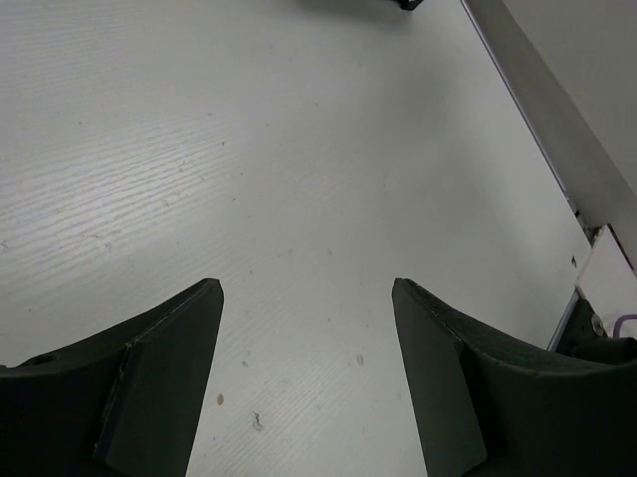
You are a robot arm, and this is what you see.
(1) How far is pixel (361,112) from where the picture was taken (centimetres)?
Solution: 36.2 cm
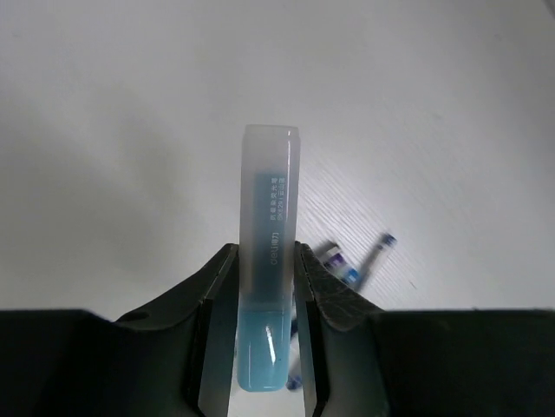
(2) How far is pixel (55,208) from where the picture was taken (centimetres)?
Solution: 22.6 cm
